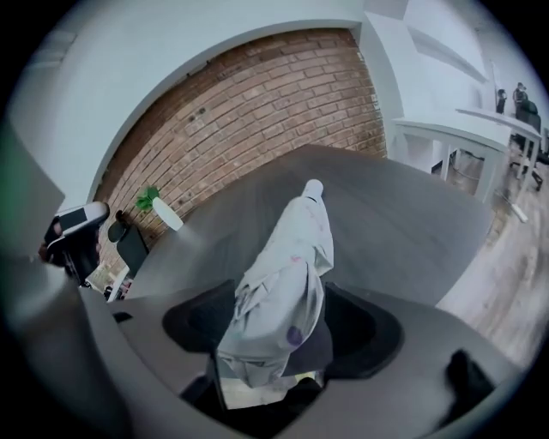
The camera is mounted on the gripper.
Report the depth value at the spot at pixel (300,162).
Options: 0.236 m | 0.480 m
0.480 m
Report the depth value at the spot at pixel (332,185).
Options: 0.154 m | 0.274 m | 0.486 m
0.274 m
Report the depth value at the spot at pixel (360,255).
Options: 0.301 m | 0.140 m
0.140 m
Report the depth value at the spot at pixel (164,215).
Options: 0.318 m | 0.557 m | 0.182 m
0.557 m
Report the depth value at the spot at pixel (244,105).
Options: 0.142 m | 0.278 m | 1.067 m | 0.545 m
0.545 m
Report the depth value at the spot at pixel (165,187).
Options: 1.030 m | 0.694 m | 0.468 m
0.694 m
